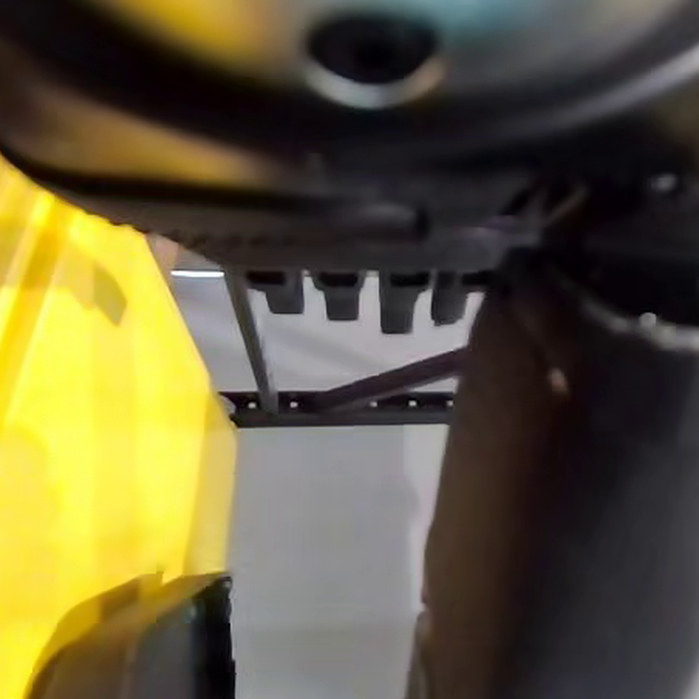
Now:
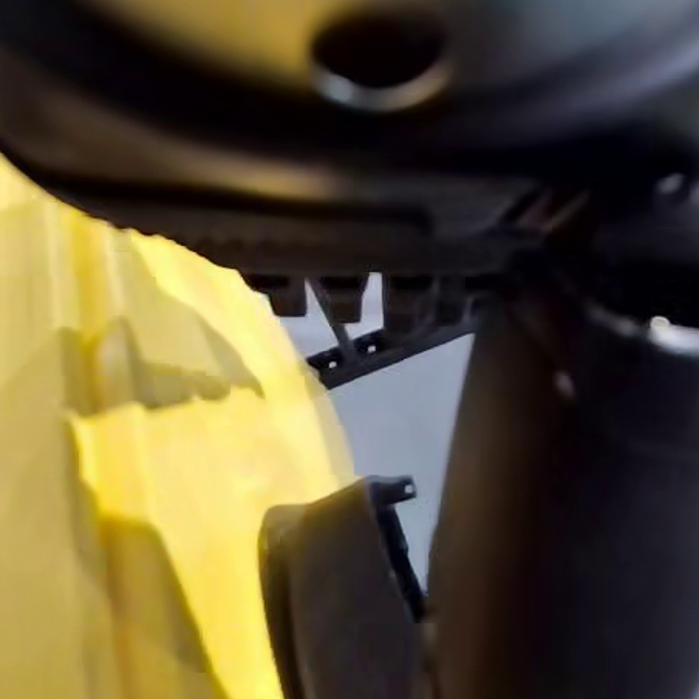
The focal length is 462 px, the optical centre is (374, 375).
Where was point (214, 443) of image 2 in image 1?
[71, 558]
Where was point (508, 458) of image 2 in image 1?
on the gripper
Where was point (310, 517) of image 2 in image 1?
[127, 635]
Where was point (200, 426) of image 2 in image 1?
[64, 546]
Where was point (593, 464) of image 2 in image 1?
on the gripper
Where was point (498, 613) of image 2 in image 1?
on the gripper
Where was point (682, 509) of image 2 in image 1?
on the gripper
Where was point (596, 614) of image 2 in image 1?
on the gripper
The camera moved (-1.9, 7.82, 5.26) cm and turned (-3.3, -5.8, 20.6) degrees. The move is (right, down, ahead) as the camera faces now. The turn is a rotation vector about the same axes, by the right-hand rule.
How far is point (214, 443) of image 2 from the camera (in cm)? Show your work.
In image 1: (71, 558)
Lens distortion: small
Corrected for the turn = (71, 558) rotated by (3.3, 5.8, -20.6) degrees = (211, 599)
Parallax in y = 599 - 443 = 156 px
Pixels from centre = 599 - 375 = 224 px
Depth = (focal length × move down - pixels from centre × move ahead) / parallax = (462 × 7.82 - 224 × 5.26) / 156 = (3612.84 - 1178.24) / 156 = 2434.6 / 156 = 15.6 cm
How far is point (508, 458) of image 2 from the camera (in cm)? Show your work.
In image 1: it moves with the camera, so can't triangulate
Depth ≈ 5.4 cm
